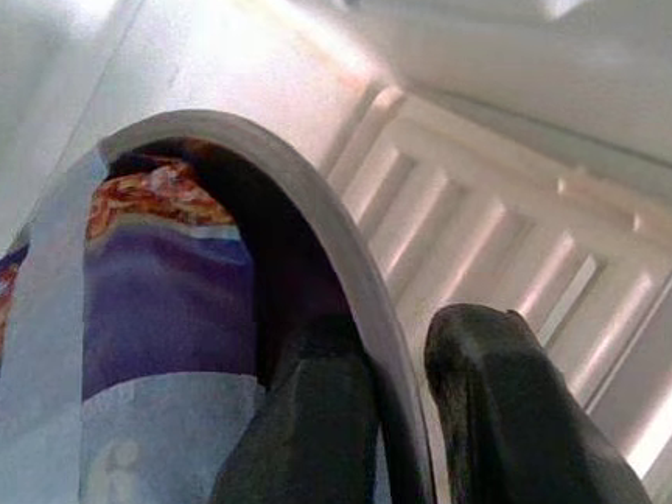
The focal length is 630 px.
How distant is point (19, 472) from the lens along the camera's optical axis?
0.353ft

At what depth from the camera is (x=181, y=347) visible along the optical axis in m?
0.11

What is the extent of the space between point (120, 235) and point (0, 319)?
0.04 m

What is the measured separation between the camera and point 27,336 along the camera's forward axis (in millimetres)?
124

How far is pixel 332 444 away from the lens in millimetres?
66

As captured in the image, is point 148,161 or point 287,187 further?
point 148,161

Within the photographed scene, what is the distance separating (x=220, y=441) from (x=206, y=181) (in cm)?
6.0

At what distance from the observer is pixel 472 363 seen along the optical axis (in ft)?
0.24

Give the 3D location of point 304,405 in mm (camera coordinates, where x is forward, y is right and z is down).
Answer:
(72, -4, 18)

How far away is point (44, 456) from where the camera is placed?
10.6cm

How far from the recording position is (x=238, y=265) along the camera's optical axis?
12.7 cm

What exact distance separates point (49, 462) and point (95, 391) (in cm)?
1.3

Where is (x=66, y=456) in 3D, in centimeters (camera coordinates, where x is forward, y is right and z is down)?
(10.3, -4.4, 3.3)

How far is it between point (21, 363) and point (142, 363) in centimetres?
3.0

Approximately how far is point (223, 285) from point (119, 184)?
0.04 meters

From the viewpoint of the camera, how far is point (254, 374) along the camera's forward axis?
113 mm

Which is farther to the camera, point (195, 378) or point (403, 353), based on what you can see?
point (195, 378)

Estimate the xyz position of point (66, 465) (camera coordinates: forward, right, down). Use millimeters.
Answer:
(102, -44, 35)

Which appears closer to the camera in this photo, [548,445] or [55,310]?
[548,445]

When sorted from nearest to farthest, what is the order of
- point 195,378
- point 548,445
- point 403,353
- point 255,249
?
point 548,445
point 403,353
point 195,378
point 255,249

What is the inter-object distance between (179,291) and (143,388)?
0.063 feet

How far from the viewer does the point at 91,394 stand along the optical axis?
0.354ft

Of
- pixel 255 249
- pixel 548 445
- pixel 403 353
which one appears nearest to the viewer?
pixel 548 445
